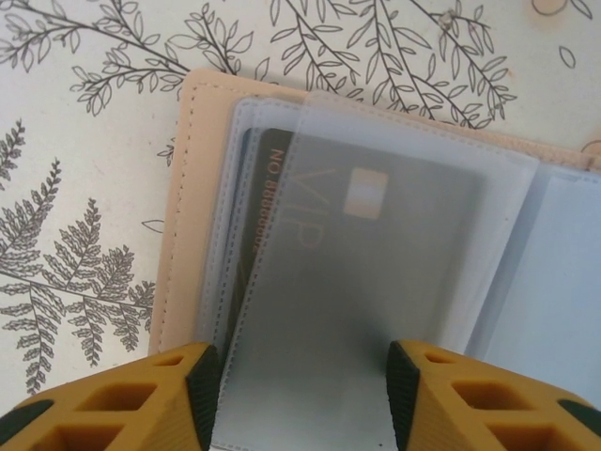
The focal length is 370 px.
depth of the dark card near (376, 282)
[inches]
about 3.6 in
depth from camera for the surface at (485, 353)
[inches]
about 3.9 in
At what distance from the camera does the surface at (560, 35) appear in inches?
about 3.5 in
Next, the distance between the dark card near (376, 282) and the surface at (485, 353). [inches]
about 1.5 in
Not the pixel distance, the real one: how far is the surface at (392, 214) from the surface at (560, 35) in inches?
about 2.4 in
